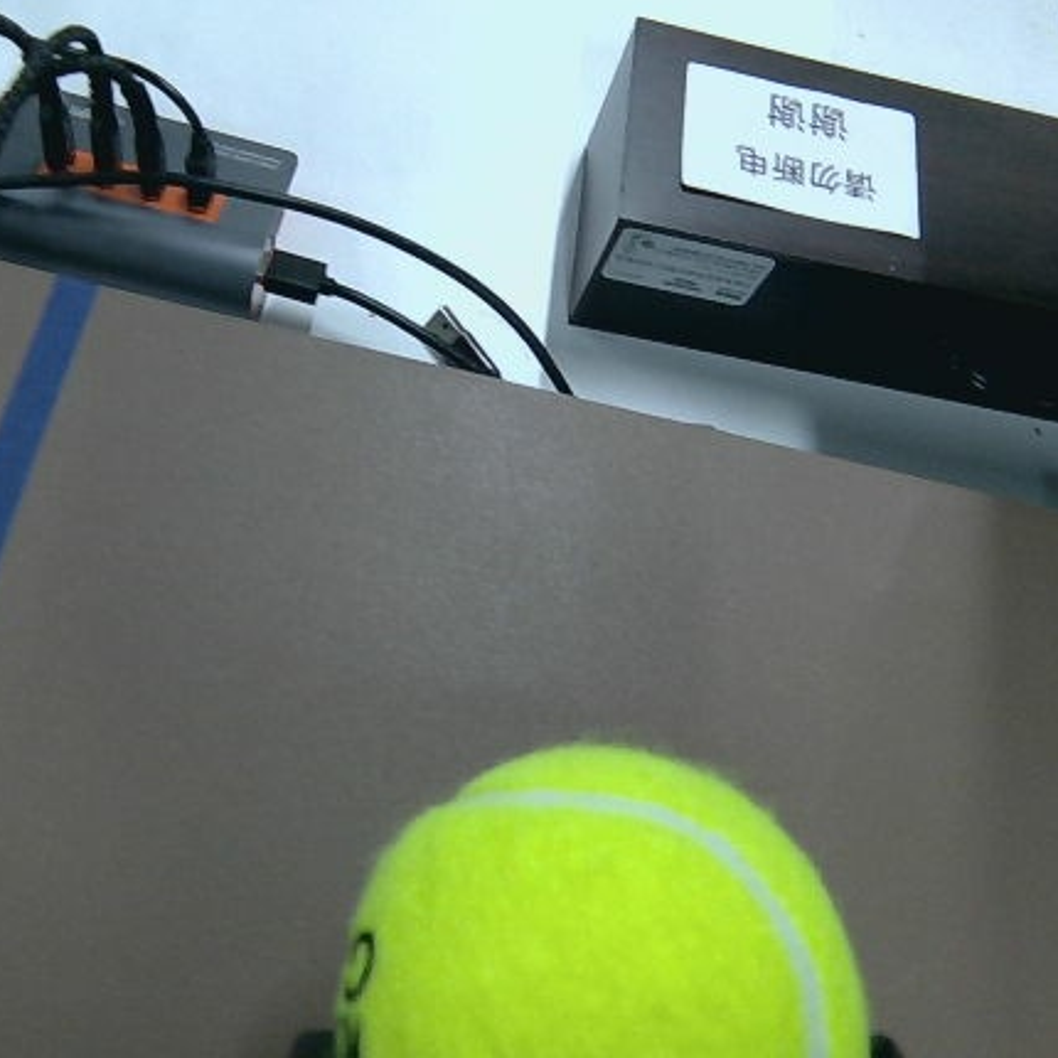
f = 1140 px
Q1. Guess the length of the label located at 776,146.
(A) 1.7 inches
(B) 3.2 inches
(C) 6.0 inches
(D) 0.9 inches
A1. B

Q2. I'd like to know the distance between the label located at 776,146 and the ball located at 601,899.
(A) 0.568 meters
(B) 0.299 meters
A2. B

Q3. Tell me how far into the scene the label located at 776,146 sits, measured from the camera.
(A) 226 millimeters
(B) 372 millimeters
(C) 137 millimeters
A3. B

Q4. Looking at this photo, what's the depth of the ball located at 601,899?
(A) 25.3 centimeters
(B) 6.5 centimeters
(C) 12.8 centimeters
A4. C

